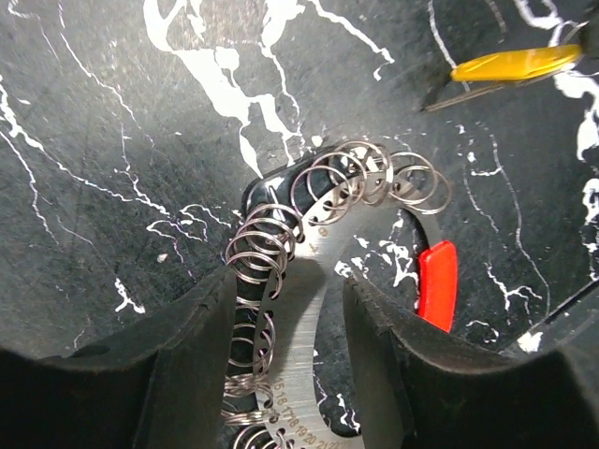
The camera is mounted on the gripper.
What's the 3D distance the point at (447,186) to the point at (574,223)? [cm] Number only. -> 8.3
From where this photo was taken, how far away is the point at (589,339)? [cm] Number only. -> 23.5
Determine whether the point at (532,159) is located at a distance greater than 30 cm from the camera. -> no
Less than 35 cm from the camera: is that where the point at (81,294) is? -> yes
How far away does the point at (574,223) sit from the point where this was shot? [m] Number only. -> 0.207
